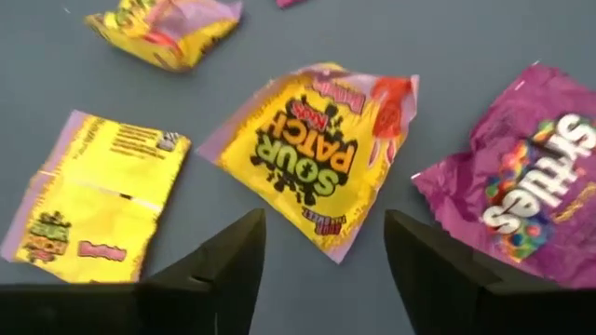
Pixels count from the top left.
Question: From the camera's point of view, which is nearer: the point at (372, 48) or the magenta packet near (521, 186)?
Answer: the magenta packet near (521, 186)

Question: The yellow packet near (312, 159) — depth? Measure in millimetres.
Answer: roughly 113 mm

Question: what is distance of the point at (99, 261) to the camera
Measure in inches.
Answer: roughly 5.5 in

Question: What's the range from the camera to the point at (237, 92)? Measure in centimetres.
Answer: roughly 15.6 cm

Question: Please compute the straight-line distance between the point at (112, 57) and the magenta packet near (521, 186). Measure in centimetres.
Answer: roughly 22.1 cm

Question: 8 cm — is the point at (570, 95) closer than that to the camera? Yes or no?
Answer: no

